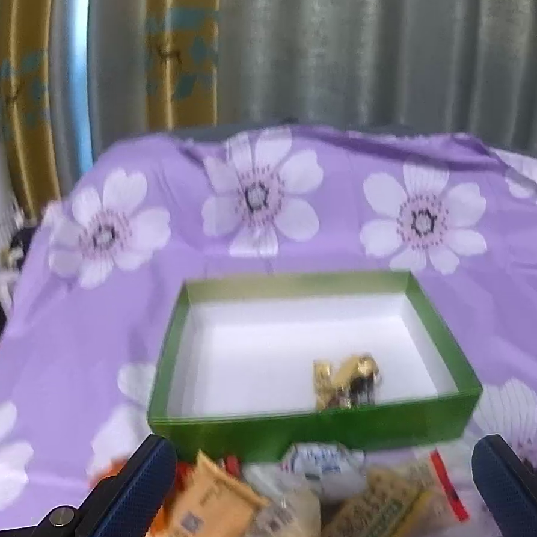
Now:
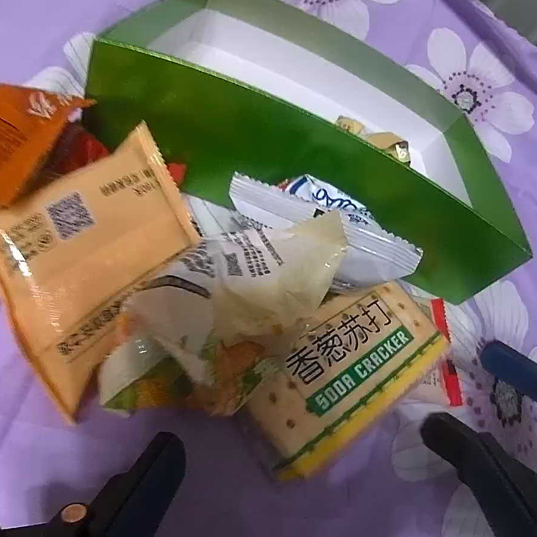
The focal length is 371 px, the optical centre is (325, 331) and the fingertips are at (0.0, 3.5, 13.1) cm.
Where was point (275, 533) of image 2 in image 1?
out of view
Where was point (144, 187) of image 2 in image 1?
[219, 491]
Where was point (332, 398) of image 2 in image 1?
out of view
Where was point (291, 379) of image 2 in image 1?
out of view
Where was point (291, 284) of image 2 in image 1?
[302, 522]
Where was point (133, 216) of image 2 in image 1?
[221, 509]
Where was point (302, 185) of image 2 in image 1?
[296, 457]
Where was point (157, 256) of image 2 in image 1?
[242, 522]
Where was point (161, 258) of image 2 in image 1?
[244, 522]
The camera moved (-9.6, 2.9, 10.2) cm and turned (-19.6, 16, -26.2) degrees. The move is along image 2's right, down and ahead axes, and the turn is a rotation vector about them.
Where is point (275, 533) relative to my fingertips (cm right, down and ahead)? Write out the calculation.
In image 1: out of view, so can't triangulate
Estimated depth: about 12.4 cm
Right of the camera: about -1.9 cm
Down from the camera: about 7.6 cm
From the fingertips = (right, down, depth) - fingertips = (-1.9, 7.6, 12.4) - (0.0, 3.5, 13.1) = (-1.9, 4.1, -0.7) cm
Between the fingers? no
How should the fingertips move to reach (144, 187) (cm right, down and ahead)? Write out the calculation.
In image 1: (219, 491)
Lens distortion: too large to triangulate
Estimated depth: about 11.8 cm
Right of the camera: about -6.7 cm
Down from the camera: about -5.3 cm
From the fingertips = (right, down, depth) - fingertips = (-6.7, -5.3, 11.8) - (0.0, 3.5, 13.1) = (-6.7, -8.8, -1.3) cm
Between the fingers? no
